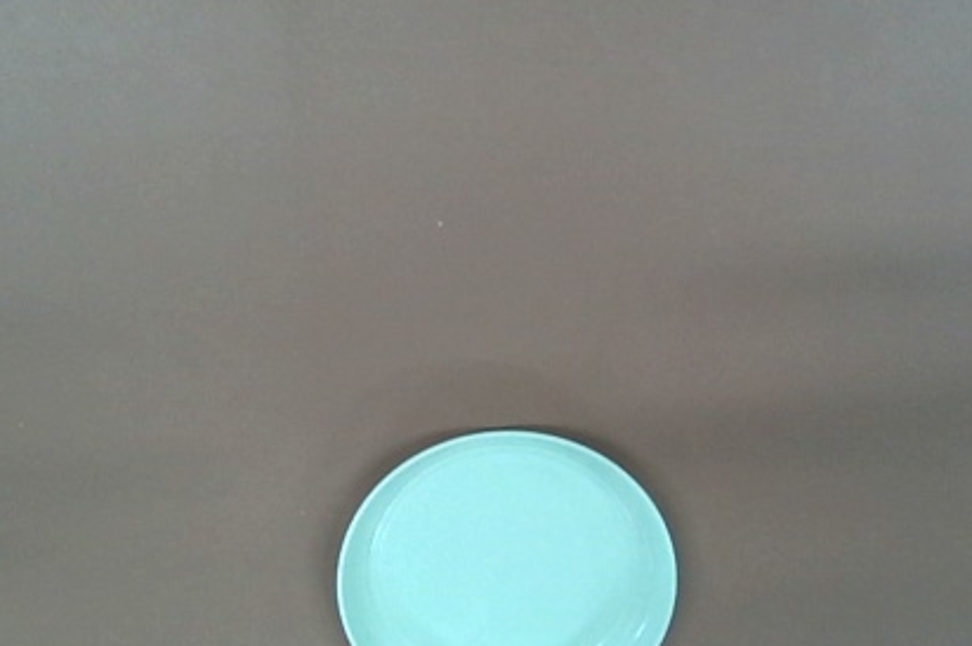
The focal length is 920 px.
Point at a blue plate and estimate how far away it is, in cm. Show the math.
Location: (508, 569)
Edge pixels: (338, 582), (675, 582)
Size in pixels = 675 - 338 = 337 px
Physical size ~ 19.8 cm
Depth = focal length * physical size / size in pixels = 920 * 19.8 / 337 = 54.1 cm
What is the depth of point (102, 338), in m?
0.510
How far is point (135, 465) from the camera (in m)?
0.532
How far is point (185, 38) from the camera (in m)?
0.467
